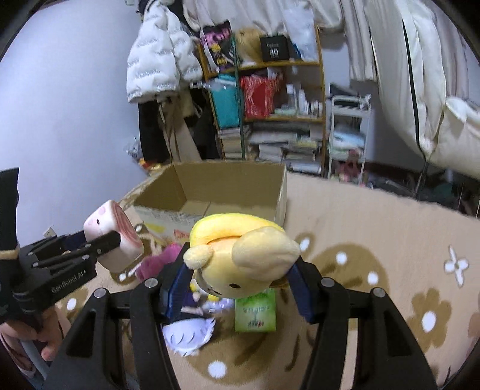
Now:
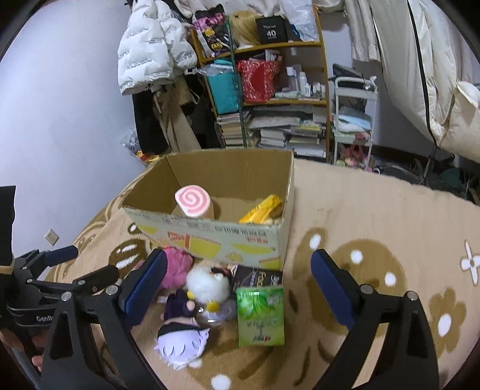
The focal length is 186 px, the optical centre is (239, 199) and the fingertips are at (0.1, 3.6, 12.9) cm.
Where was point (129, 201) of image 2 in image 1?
[139, 202]
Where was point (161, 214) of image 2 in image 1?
[171, 212]
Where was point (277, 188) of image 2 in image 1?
[270, 198]
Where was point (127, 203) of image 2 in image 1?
[138, 203]
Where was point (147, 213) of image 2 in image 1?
[157, 212]
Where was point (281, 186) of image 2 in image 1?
[274, 196]
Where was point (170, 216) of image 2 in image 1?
[179, 214]
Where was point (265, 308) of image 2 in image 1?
[259, 295]
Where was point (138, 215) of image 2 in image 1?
[148, 214]
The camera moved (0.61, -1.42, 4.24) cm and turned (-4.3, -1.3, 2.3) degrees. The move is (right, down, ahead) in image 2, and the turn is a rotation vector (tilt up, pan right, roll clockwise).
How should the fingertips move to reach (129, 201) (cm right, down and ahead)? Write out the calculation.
Match in image 1: (139, 202)
Lens distortion: too large to triangulate
Estimated depth ≈ 26.6 cm
Right of the camera ≈ -18.0 cm
Down from the camera ≈ 0.4 cm
Offset = (right, down, depth) − fingertips = (-18.0, 0.4, 26.6) − (0.1, 3.6, 12.9) = (-18.1, -3.2, 13.7) cm
Between the fingers? no
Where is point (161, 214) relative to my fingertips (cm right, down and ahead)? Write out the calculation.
Match in image 1: (171, 212)
Lens distortion: too large to triangulate
Estimated depth ≈ 21.4 cm
Right of the camera ≈ -9.6 cm
Down from the camera ≈ 1.8 cm
Offset = (right, down, depth) − fingertips = (-9.6, 1.8, 21.4) − (0.1, 3.6, 12.9) = (-9.7, -1.8, 8.5) cm
Between the fingers? no
